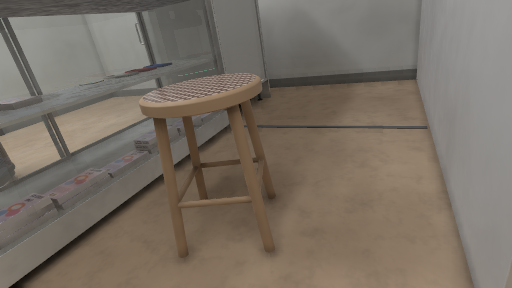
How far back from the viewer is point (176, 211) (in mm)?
724

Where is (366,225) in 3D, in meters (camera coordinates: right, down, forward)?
(0.311, 0.229, 0.781)

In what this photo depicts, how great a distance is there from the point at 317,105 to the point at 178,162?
3.320 ft

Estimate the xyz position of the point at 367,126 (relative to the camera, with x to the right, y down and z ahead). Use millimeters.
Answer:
(566, -89, 1409)

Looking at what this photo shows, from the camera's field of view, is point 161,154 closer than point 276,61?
Yes

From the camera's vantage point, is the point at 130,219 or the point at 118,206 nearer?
the point at 130,219

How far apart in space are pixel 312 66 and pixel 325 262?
6.476ft

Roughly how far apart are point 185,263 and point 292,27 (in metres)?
2.089

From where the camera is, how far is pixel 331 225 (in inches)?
31.59

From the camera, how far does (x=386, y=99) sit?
69.78 inches

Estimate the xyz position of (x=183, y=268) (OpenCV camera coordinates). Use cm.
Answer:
(-19.3, 33.2, 74.0)

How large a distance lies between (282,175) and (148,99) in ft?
2.042

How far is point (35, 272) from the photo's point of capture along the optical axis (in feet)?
2.672

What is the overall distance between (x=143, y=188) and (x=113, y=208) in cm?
18.8

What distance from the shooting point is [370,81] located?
2234 millimetres

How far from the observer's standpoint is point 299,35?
232.0 cm

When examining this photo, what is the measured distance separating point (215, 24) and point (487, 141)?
1.379 meters

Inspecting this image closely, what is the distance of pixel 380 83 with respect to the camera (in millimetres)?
2152

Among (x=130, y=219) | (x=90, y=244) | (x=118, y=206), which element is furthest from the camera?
(x=118, y=206)

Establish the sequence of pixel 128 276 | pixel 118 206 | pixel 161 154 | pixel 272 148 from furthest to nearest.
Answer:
pixel 272 148 > pixel 118 206 > pixel 128 276 > pixel 161 154

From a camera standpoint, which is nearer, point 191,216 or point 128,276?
point 128,276

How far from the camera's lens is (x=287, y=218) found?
33.89 inches

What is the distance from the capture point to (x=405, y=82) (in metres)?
2.068
